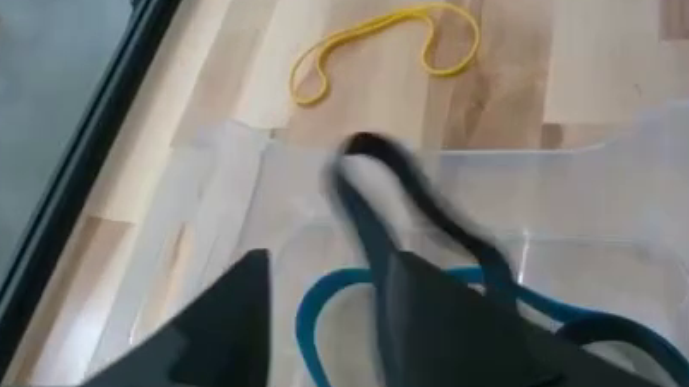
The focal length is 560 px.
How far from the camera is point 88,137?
14.10 inches

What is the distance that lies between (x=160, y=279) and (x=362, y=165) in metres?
0.13

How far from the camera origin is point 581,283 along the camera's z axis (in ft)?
0.74

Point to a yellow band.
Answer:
(381,23)

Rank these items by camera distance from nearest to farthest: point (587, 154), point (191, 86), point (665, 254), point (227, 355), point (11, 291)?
1. point (227, 355)
2. point (665, 254)
3. point (587, 154)
4. point (11, 291)
5. point (191, 86)

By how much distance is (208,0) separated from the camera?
0.41 m

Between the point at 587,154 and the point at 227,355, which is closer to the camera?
the point at 227,355

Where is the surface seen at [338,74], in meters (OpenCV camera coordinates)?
(-0.004, -0.070, 0.325)

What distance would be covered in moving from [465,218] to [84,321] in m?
0.22

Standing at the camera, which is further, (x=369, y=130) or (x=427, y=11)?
(x=427, y=11)

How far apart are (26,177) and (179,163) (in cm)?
181.7

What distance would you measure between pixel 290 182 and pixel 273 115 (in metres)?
0.05

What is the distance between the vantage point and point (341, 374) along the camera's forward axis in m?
0.24

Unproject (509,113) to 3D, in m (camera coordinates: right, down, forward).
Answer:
(0.077, -0.038, 0.272)

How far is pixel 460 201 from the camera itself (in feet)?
0.85

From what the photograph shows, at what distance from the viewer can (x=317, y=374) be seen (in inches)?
9.29

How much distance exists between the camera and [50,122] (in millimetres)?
1935

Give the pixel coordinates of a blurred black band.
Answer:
(388, 190)

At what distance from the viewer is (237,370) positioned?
0.221 ft
